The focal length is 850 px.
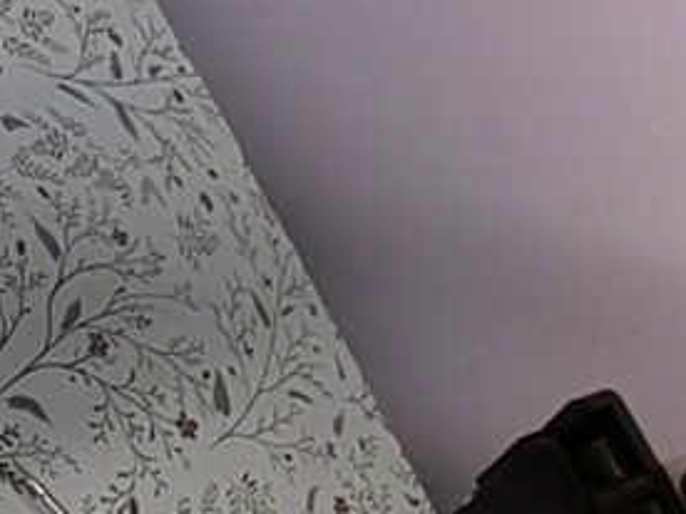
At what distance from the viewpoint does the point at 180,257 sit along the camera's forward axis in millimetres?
566

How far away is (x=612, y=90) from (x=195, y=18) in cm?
39.6

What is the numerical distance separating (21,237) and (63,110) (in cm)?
12.5

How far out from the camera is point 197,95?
71.1 cm

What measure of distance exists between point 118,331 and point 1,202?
0.100 metres

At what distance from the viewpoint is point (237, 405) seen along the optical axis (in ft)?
1.775

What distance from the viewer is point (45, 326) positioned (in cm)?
42.1

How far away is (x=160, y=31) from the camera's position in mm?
708

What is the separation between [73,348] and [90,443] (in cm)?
5.4

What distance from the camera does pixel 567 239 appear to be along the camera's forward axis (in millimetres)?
717

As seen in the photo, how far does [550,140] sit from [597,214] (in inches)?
2.95

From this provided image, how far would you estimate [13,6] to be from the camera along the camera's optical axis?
0.530m

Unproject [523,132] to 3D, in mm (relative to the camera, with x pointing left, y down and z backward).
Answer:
(-156, -106, -714)

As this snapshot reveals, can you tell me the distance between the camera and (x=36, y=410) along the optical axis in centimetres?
38.8

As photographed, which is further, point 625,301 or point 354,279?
point 354,279

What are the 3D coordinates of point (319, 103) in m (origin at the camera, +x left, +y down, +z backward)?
(0.021, -0.141, -0.767)

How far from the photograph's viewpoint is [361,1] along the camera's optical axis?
2.426 ft

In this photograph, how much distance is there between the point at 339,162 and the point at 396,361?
190 millimetres

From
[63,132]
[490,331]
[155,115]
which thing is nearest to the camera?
[63,132]

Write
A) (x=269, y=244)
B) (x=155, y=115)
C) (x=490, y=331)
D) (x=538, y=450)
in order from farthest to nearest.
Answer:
1. (x=490, y=331)
2. (x=269, y=244)
3. (x=155, y=115)
4. (x=538, y=450)

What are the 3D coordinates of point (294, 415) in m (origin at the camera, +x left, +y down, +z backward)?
(0.034, 0.113, -0.597)

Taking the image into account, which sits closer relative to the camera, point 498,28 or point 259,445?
point 259,445

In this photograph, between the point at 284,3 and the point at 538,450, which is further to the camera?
the point at 284,3
